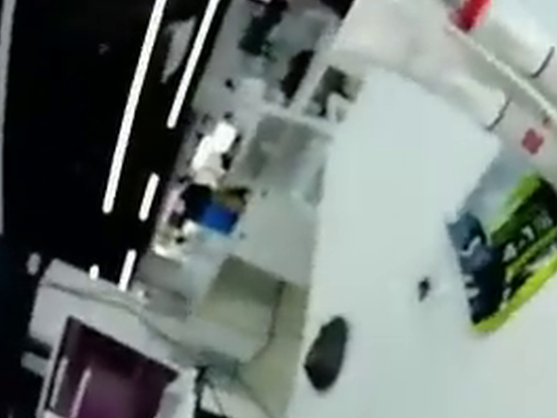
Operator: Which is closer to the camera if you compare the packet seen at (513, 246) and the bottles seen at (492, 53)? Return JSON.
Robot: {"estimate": "bottles"}
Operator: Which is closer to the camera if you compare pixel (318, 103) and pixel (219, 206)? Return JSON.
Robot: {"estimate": "pixel (318, 103)"}
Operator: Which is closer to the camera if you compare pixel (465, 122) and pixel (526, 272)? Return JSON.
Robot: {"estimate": "pixel (526, 272)"}
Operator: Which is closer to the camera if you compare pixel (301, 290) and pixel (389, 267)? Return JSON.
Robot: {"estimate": "pixel (389, 267)"}
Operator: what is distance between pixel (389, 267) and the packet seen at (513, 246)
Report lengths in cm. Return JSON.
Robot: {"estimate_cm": 22}
